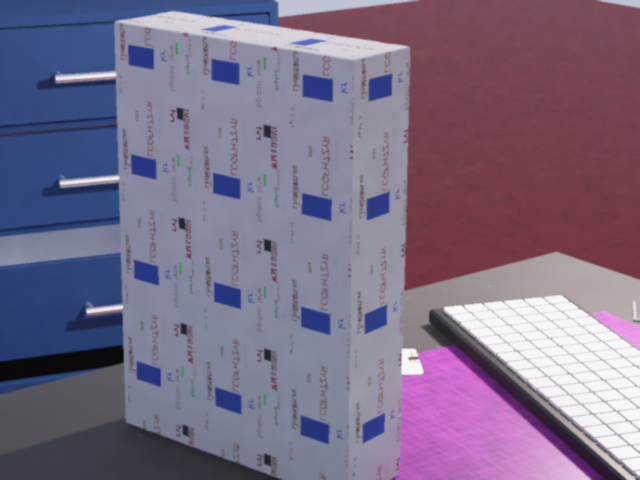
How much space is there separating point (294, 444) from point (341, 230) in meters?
0.163

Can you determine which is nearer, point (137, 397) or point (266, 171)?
point (266, 171)

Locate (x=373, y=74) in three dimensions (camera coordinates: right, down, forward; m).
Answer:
(0.033, -0.103, 1.015)

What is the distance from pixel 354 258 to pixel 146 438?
0.248 m

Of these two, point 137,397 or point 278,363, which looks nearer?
point 278,363

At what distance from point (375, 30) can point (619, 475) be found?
5.290 metres

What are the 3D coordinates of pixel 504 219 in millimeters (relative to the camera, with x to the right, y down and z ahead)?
(435, -48, 3864)

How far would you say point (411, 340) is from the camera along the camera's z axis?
1382 mm

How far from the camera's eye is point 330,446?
108.3cm

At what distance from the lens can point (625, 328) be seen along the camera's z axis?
1411mm

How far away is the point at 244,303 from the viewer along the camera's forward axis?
1103 mm

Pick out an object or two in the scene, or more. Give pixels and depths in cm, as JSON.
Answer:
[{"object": "box", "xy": [264, 242], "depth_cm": 107.8}]

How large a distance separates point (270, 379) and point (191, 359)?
2.87 inches

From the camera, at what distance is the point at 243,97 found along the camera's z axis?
1.061 m

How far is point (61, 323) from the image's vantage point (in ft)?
7.114

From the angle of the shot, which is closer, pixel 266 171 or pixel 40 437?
pixel 266 171

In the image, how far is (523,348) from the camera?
1.318 metres

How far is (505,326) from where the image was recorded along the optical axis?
136.7 centimetres
